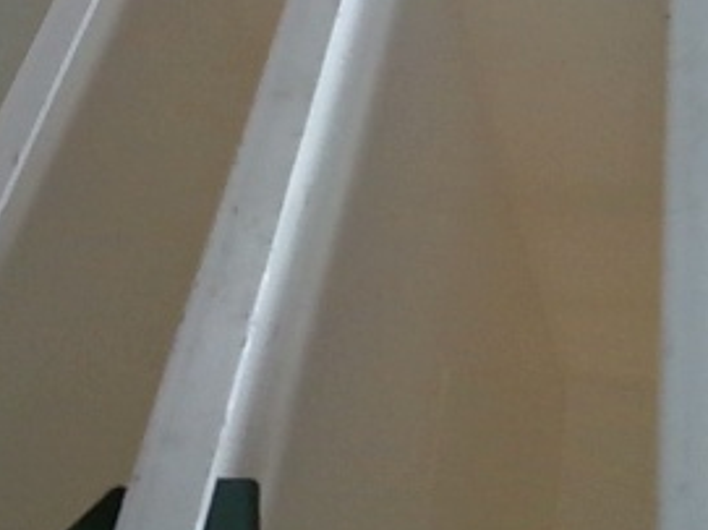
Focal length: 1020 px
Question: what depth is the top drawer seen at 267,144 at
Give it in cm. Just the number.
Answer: 17.1

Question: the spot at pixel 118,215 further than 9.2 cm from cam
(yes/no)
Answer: yes

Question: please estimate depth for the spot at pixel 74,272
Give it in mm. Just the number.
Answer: 212

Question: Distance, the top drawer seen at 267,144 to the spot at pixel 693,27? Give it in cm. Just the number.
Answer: 7.7

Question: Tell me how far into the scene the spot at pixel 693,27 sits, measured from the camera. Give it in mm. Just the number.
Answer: 180

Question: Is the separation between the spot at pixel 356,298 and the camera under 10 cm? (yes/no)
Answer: no

